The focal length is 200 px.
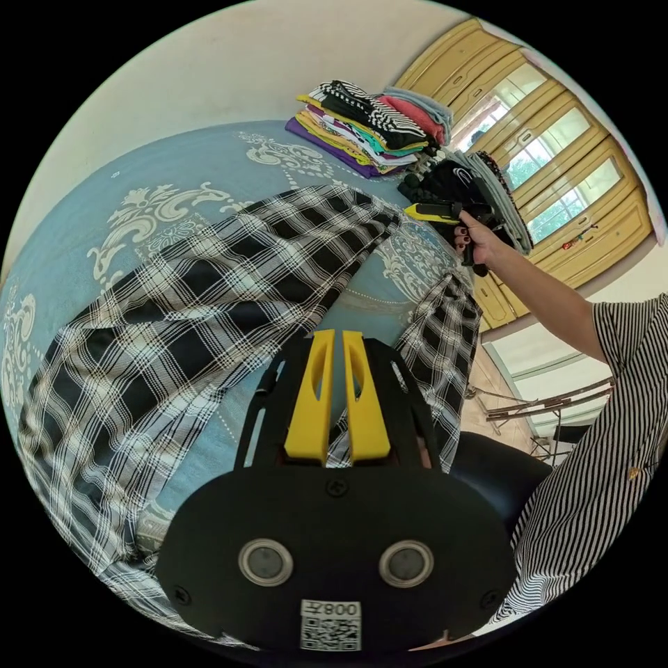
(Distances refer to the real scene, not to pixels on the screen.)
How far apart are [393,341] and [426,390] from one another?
0.320 ft

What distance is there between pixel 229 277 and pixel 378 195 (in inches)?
21.32

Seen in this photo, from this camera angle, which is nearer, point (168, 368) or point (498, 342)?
point (168, 368)

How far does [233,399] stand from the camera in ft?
0.683

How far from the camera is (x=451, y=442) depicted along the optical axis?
27.9 cm

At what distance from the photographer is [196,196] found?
0.865 ft

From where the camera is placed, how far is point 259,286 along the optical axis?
0.253 metres

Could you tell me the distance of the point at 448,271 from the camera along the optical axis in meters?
0.498

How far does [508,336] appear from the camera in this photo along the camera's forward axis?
1.430 metres

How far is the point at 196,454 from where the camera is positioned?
0.554ft

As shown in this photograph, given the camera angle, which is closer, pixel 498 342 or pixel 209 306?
pixel 209 306

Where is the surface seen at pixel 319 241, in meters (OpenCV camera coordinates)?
(-0.029, -0.173, 0.321)

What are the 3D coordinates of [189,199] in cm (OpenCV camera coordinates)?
(-28.7, -27.4, 25.5)

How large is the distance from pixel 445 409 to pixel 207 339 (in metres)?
0.375

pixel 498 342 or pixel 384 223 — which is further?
pixel 498 342

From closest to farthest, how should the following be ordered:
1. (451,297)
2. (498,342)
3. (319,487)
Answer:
1. (319,487)
2. (451,297)
3. (498,342)

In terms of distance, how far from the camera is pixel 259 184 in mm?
337

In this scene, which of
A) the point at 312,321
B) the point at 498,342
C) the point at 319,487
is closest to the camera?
the point at 319,487

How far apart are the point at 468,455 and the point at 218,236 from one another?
604 millimetres

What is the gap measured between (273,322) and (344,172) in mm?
581

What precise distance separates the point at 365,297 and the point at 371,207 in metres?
0.301

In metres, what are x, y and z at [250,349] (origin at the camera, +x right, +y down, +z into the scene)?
(-0.106, 0.013, 0.227)

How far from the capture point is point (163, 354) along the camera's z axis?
0.176m
